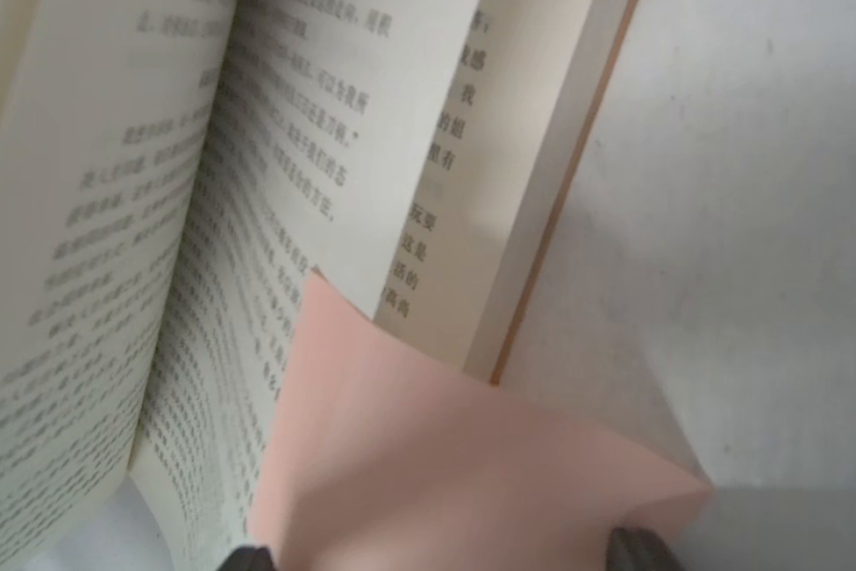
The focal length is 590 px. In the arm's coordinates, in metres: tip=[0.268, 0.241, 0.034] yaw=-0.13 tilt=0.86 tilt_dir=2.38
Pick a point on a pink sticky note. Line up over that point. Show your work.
Pink sticky note: pixel (447, 478)
Spot straight below the gripper: (378, 552)
Gap right in the image ~ 0.011 m
Gap up in the image ~ 0.014 m
Image right, in the arm's axes = (cos(yaw), sin(yaw)) = (cos(-0.13), sin(-0.13)) = (0.992, -0.130)
Image up, in the arm's axes = (-sin(yaw), cos(yaw)) = (0.130, 0.992)
Move = gap right * image right + gap up * image up = 0.011 * (0.992, -0.130) + 0.014 * (0.130, 0.992) = (0.013, 0.012) m
New position = tip + move = (0.268, 0.241) + (0.013, 0.012) = (0.281, 0.253) m
Length of the move = sqrt(0.013**2 + 0.012**2) = 0.018 m
Lined up before moving (within 0.02 m)? 0.018 < 0.02, so yes
